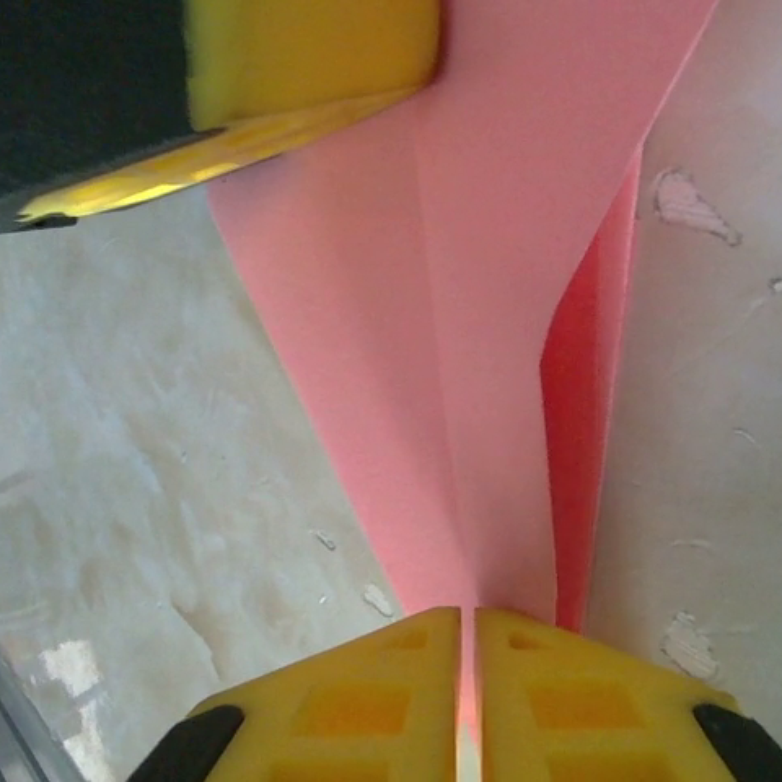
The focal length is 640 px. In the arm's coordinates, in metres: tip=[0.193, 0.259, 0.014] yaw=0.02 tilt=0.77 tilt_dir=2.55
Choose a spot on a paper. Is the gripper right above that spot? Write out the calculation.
Paper: at (492, 328)
Where the gripper would land: (496, 627)
Gap right in the image ~ 0.001 m
Gap up in the image ~ 0.045 m
Image right, in the arm's axes = (cos(yaw), sin(yaw)) = (cos(0.02), sin(0.02)) = (1.000, 0.020)
Image up, in the arm's axes = (-sin(yaw), cos(yaw)) = (-0.020, 1.000)
Move = gap right * image right + gap up * image up = 0.001 * (1.000, 0.020) + 0.045 * (-0.020, 1.000) = (0.000, 0.045) m
New position = tip + move = (0.193, 0.259) + (0.000, 0.045) = (0.193, 0.304) m
Distance to move = sqrt(0.000**2 + 0.045**2) = 0.045 m
Lined up (within 0.02 m)? 0.045 >= 0.02, so no
